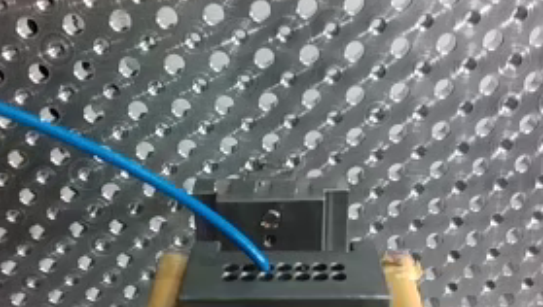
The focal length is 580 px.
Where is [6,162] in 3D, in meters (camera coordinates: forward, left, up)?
(0.296, 0.132, -0.005)

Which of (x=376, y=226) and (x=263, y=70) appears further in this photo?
(x=376, y=226)

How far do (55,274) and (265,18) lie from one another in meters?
0.18

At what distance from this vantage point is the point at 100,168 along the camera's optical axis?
299mm

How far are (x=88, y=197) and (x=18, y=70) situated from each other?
70 millimetres

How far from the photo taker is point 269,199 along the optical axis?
0.17 meters

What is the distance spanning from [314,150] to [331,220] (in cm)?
12.1

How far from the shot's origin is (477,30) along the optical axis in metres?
0.28

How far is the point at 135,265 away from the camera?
1.050 ft

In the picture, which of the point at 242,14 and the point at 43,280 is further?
the point at 43,280

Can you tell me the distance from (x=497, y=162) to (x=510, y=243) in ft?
0.17

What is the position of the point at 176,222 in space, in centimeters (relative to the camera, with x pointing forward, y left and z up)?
(30.9, 5.0, -3.7)

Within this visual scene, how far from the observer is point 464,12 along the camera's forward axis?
27.1 cm

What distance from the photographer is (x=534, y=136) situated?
295mm

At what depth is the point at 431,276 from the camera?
1.079 ft

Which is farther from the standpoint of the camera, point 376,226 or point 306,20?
point 376,226

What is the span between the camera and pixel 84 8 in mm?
268
